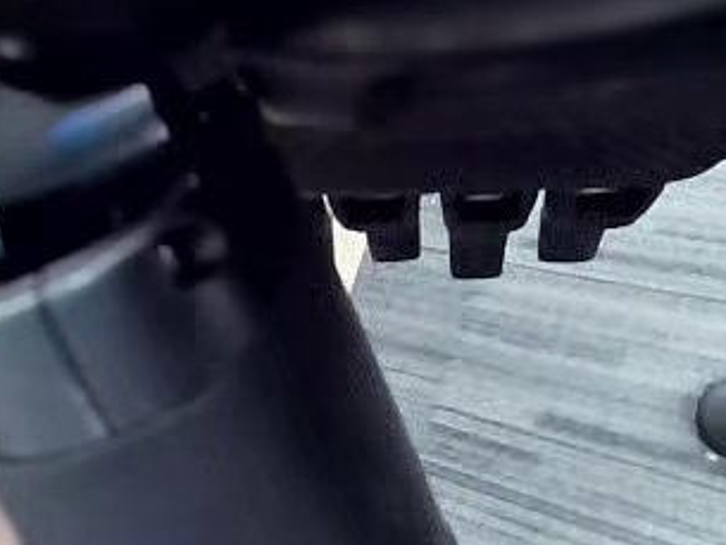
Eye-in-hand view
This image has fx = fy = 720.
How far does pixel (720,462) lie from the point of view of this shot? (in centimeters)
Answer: Pixel (720,462) sits about 53.2 centimeters away.
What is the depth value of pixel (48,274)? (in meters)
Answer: Roughly 0.051 meters.
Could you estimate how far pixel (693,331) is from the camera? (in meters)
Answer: 0.566 meters or so.
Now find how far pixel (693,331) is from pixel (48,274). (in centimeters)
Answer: Somewhere around 59.0 centimeters.
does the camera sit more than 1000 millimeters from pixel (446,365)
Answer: No.
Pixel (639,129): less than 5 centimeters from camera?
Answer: No.
